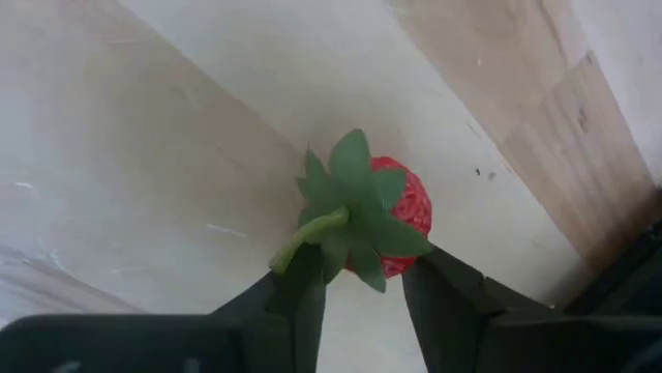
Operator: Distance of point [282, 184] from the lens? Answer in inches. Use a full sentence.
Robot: The z-distance from the camera to point [282, 184] is 3.9 inches.
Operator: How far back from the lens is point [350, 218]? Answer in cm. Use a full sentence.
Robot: From the lens, point [350, 218] is about 8.4 centimetres away.
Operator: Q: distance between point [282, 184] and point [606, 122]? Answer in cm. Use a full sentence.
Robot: The estimated distance from point [606, 122] to point [282, 184] is 12.1 centimetres.
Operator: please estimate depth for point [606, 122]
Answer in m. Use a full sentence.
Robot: From the viewpoint of this photo, point [606, 122] is 0.123 metres away.
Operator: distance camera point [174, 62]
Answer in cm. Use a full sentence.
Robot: The camera sees point [174, 62] at a depth of 8.0 centimetres.
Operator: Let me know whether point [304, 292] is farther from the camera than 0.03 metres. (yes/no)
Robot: Yes.
